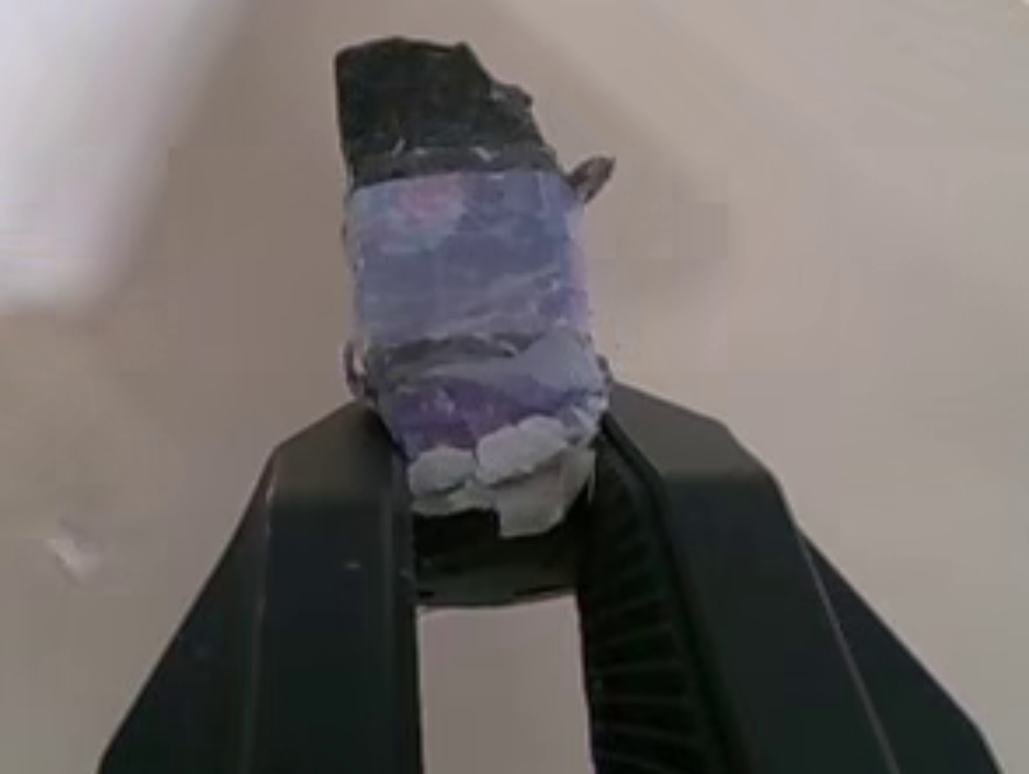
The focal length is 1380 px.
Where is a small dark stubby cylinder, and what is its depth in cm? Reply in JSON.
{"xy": [474, 288], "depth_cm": 8.9}
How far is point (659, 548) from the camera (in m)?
0.073
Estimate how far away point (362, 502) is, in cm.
7.5
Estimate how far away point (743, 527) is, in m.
0.074
